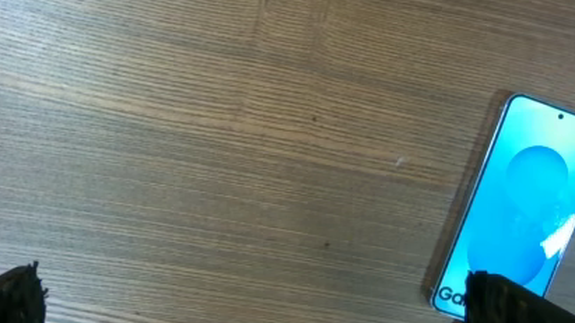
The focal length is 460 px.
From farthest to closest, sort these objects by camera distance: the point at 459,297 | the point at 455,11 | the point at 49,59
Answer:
the point at 459,297, the point at 455,11, the point at 49,59

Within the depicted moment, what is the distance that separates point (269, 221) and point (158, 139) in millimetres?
85

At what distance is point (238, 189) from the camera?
0.919 feet

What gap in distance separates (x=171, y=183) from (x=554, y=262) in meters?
0.25

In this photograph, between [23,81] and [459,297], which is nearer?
[23,81]

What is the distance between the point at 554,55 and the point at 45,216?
0.33 meters

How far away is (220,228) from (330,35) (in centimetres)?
13.6

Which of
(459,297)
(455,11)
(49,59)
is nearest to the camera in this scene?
(49,59)

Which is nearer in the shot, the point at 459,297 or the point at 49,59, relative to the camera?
the point at 49,59

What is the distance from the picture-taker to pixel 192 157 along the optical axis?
0.900ft

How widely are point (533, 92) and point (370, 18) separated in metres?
0.12

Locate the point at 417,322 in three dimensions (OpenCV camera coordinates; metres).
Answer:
(0.084, 0.104, 0.305)

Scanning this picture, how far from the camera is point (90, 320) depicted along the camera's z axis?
11.14 inches

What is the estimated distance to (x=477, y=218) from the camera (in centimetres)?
29.4

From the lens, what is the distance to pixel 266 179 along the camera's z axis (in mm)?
281

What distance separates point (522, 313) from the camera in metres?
0.08

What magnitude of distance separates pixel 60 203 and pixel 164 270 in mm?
75

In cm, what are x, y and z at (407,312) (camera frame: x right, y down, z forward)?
(7.7, 9.7, 30.3)

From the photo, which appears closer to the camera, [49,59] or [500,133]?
[49,59]

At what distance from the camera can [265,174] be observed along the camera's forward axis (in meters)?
0.28

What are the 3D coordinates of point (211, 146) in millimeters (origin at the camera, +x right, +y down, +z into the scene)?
(-46, -10, 275)

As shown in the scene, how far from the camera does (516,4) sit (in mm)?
281

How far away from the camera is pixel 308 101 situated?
277 millimetres
